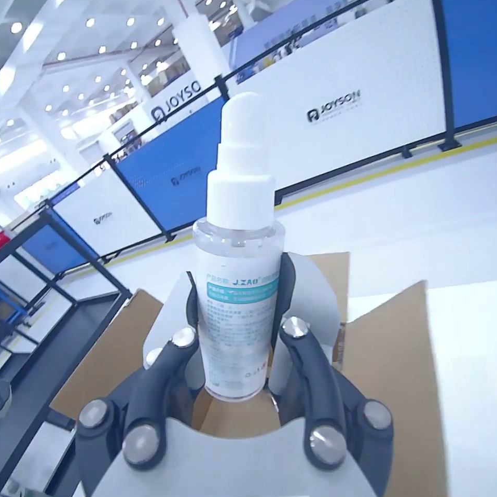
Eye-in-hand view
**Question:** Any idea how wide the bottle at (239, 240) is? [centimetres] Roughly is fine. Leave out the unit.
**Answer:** 3

